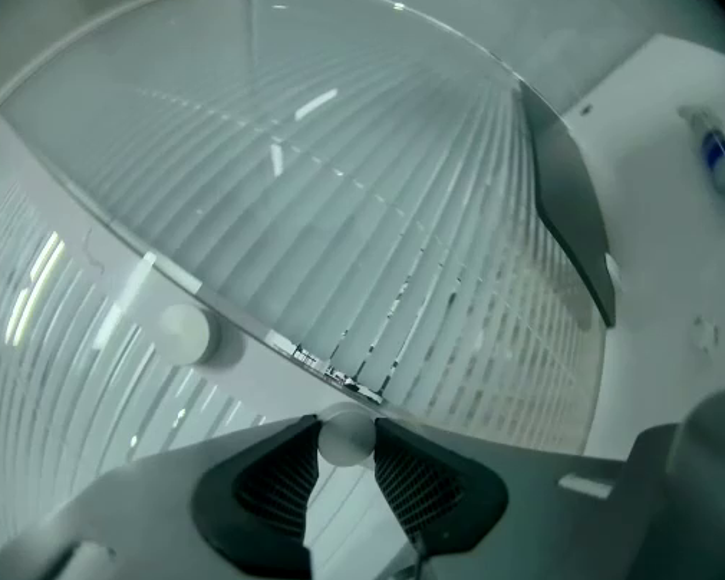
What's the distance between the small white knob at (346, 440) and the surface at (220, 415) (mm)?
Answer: 86mm
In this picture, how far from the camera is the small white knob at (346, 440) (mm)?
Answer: 93mm
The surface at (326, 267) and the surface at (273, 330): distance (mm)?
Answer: 57mm
